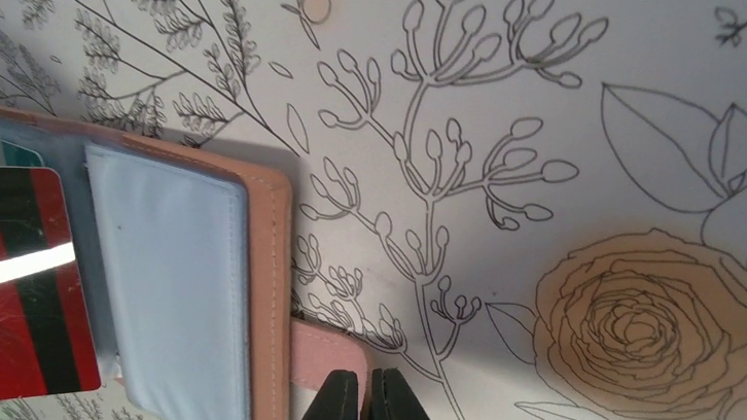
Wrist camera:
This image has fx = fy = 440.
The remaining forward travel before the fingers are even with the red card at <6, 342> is 37 mm.
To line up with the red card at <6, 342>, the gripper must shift left.
